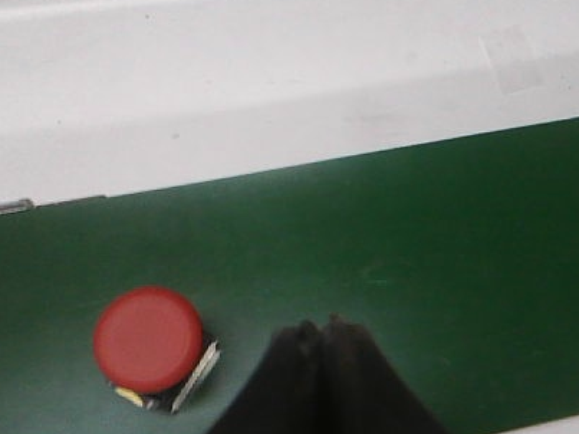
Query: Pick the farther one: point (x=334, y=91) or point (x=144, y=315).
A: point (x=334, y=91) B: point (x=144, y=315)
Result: A
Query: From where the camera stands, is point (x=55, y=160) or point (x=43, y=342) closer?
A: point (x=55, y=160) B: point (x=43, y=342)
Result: B
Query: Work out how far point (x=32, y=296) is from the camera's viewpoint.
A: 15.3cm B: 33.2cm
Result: B
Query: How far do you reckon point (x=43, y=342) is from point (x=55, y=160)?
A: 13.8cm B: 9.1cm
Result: A
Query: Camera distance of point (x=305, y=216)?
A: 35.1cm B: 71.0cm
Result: A
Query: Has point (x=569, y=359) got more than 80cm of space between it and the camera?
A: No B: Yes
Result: A
